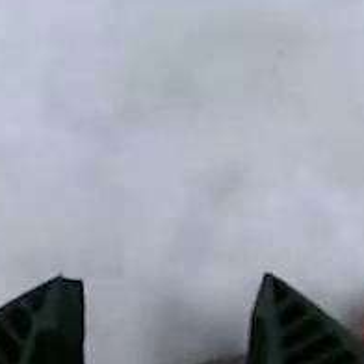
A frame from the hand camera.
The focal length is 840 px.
### depth of the spot at column 201, row 231
(Unit: millimeters)
135 mm

### How far apart, point to point, are the spot at column 164, row 12 and the spot at column 251, row 13? (Unit: millimeters)
13 mm

### Depth of the spot at column 175, row 30 from the viewer? (Unit: millimeters)
127 mm

### Distance from camera to the spot at column 214, row 104: does it exceed 300 mm? (Y/N)
N

### Under 400 mm from the camera, the spot at column 112, row 327? (Y/N)
Y

### How far off is the spot at column 175, row 30 from the spot at column 112, row 327? (Unit: millimeters)
52 mm

